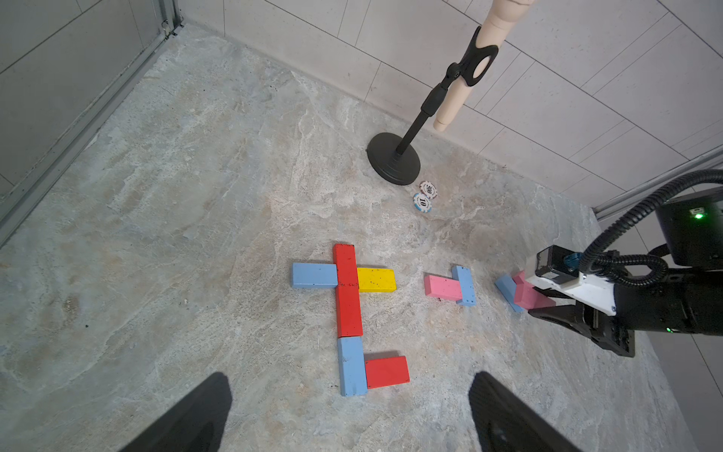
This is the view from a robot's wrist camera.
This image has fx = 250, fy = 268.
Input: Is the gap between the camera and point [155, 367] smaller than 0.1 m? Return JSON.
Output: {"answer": false}
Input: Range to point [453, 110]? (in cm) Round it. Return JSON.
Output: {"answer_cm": 43}
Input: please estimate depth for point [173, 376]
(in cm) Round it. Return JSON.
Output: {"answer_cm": 25}
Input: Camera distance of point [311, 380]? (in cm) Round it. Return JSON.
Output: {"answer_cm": 29}
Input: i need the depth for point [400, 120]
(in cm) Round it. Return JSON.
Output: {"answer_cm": 58}
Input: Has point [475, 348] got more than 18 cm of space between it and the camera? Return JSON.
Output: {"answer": true}
